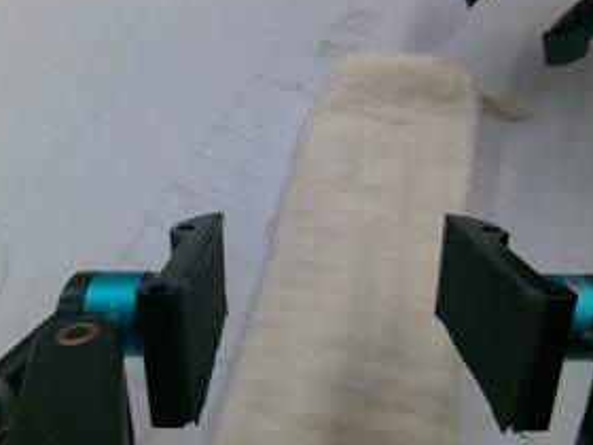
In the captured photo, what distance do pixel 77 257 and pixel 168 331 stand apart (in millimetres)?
139

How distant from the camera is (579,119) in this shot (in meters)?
0.23

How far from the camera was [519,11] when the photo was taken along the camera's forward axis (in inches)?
10.92

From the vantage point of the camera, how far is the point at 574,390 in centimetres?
16.9

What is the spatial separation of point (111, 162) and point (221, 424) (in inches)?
5.06

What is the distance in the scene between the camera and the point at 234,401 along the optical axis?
0.16m

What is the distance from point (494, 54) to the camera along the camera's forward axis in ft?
0.85

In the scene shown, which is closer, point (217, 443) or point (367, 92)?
point (217, 443)

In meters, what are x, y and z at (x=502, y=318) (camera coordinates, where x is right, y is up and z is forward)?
(0.035, -0.016, 0.079)

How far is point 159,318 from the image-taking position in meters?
0.07

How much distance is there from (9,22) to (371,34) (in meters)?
0.21

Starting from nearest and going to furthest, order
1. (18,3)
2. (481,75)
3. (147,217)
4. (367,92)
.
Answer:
(147,217)
(367,92)
(481,75)
(18,3)

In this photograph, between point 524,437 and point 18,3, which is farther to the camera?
point 18,3

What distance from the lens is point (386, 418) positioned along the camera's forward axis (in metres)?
0.16

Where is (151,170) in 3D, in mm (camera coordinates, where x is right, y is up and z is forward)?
(-67, 24, 212)

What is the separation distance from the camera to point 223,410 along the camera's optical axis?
16.1 centimetres

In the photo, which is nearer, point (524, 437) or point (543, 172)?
point (524, 437)

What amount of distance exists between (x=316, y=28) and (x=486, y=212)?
143 mm

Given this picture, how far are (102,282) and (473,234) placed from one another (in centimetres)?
7.0

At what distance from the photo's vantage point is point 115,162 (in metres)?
0.21

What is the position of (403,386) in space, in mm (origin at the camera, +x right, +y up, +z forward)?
(39, -60, 167)

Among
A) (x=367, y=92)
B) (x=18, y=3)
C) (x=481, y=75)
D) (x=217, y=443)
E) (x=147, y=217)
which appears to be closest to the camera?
(x=217, y=443)

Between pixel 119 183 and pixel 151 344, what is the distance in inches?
6.11
